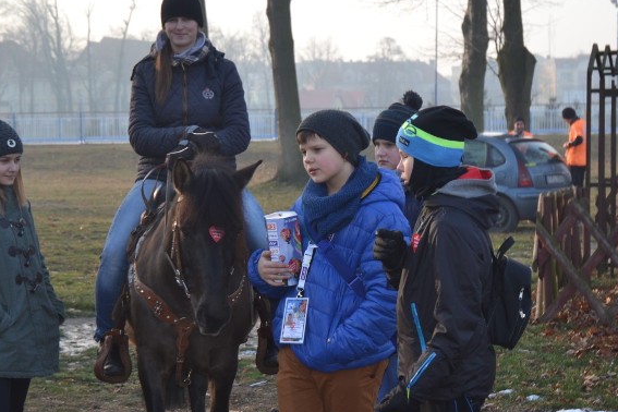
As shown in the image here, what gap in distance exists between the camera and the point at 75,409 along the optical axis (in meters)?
9.19

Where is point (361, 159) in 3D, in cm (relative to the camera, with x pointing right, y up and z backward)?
(24, 21, -531)

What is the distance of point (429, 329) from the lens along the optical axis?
4.67 m

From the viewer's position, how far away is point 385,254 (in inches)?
184

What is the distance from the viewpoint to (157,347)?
6317mm

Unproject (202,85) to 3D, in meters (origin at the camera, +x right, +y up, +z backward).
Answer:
(-0.65, 0.73, -7.05)

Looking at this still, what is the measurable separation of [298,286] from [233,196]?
2.78 ft

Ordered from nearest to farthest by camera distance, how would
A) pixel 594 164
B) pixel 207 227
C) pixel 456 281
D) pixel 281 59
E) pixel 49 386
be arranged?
1. pixel 456 281
2. pixel 207 227
3. pixel 49 386
4. pixel 281 59
5. pixel 594 164

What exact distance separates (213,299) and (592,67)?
1018 cm

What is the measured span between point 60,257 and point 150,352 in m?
12.3

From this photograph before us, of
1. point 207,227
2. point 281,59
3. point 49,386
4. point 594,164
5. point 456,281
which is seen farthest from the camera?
point 594,164

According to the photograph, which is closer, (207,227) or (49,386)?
(207,227)

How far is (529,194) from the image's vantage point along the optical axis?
20625 millimetres

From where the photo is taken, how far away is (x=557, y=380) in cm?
978

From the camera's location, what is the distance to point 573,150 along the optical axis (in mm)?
24218

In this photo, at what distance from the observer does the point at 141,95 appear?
7.04 m

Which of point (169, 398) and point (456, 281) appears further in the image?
point (169, 398)

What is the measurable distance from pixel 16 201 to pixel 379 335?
2364 mm

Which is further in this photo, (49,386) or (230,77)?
(49,386)

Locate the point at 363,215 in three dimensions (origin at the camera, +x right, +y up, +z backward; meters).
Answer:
(0.24, -0.04, -5.12)

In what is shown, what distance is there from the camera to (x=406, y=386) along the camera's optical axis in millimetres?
4593

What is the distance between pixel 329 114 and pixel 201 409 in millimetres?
2623

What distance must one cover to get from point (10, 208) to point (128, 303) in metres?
0.91
